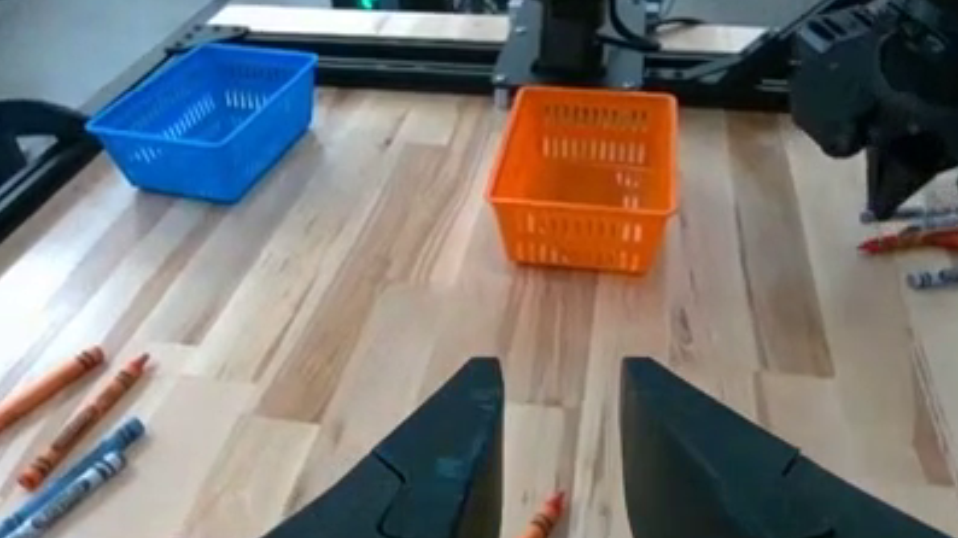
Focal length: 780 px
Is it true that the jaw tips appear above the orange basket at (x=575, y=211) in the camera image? No
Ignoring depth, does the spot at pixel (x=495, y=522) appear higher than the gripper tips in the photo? No
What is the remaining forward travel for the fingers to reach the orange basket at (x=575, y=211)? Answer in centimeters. 34.1 centimeters
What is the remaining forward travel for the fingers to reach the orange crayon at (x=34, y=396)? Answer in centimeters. 26.9 centimeters
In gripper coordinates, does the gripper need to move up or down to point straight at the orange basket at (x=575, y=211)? Down
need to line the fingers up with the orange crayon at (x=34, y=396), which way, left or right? Left
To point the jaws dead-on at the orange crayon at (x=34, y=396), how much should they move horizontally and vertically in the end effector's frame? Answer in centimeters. 25.9 centimeters to the left, 15.4 centimeters down
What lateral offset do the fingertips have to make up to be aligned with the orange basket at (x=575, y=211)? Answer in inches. 1.3 inches to the right
